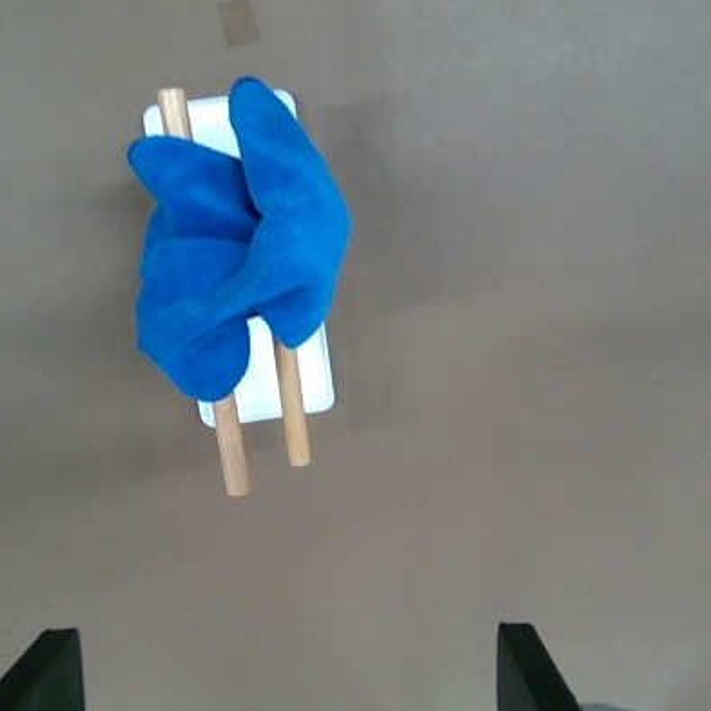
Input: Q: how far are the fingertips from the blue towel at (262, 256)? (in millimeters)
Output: 213 mm
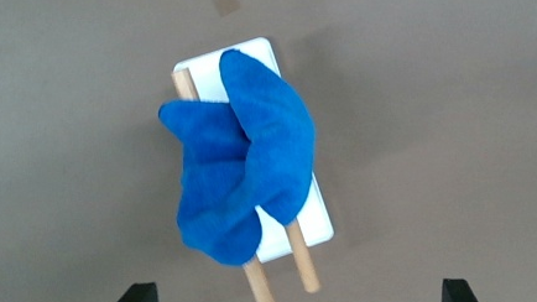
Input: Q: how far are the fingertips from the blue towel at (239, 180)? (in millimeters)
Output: 220 mm
